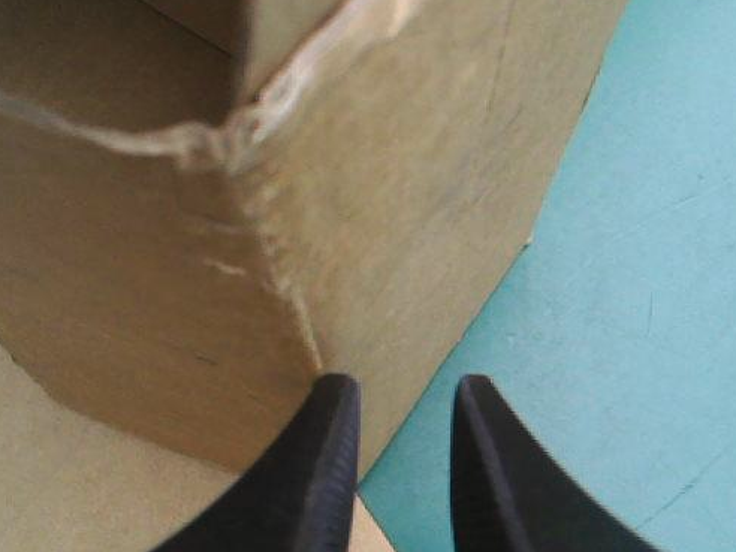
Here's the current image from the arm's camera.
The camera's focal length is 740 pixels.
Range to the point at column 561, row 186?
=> 25.7 cm
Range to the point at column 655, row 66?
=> 27.2 cm
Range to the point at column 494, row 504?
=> 8.4 cm
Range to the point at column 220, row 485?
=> 22.9 cm
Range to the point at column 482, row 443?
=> 9.6 cm
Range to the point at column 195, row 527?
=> 7.8 cm
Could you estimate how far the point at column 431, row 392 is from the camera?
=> 23.6 cm
